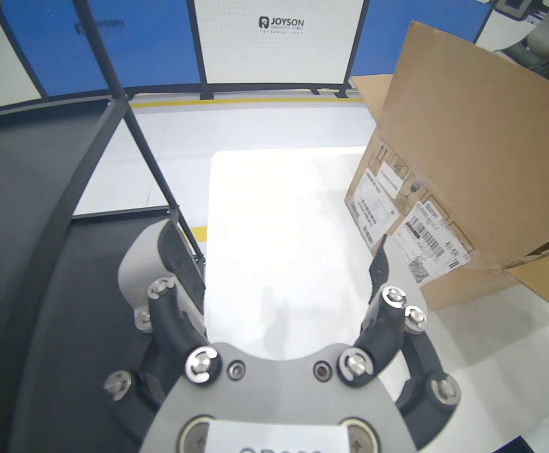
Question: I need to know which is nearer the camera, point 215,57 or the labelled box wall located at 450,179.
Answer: The labelled box wall located at 450,179.

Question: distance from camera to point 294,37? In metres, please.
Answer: 1.800 m.

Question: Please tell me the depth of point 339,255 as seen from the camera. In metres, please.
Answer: 0.344 m.

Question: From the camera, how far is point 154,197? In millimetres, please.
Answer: 1206 mm.

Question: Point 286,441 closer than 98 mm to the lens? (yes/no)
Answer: Yes.

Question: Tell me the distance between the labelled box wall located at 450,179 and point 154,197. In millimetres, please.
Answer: 1366 mm.

